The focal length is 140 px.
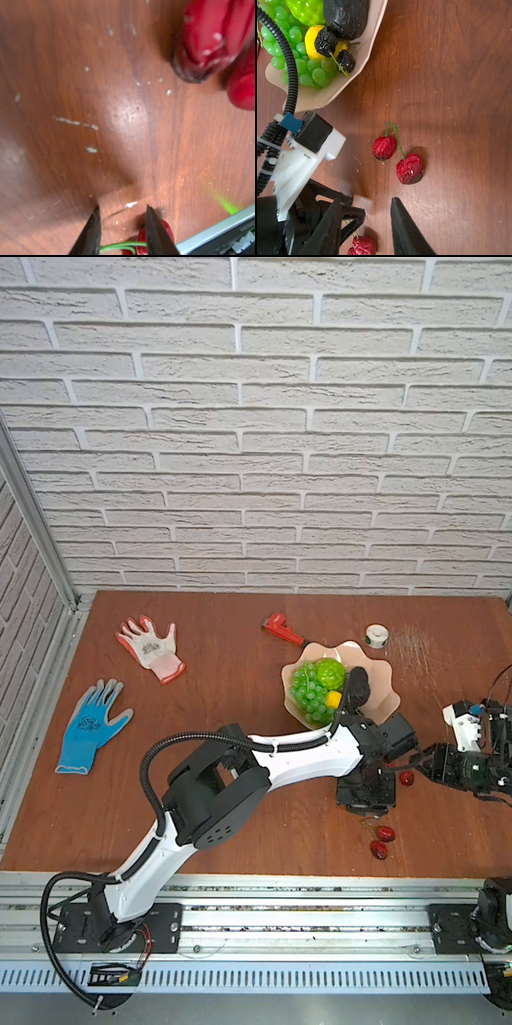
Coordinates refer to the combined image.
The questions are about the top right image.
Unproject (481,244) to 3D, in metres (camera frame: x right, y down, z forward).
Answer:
(0.089, 0.102, 0.148)

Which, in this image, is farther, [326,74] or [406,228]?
[326,74]

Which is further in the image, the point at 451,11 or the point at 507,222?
the point at 451,11

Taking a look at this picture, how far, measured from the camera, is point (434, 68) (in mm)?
167

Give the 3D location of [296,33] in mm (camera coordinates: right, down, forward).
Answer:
(-131, -131, 194)

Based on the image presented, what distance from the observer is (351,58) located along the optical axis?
18.0 centimetres

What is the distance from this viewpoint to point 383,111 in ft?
0.645

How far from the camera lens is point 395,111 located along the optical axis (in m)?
0.189

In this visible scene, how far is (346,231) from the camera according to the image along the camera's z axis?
0.619 ft

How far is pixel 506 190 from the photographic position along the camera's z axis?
14.0 centimetres

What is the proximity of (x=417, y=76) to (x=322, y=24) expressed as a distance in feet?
0.524

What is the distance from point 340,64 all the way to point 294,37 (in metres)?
0.089

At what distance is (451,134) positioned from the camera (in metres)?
0.160

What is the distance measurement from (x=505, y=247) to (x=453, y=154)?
8.1cm

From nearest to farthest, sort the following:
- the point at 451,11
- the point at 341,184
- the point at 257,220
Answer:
the point at 257,220
the point at 451,11
the point at 341,184

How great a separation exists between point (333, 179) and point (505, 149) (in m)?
0.229

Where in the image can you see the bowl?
(313, 99)

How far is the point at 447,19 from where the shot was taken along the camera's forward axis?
0.532 feet
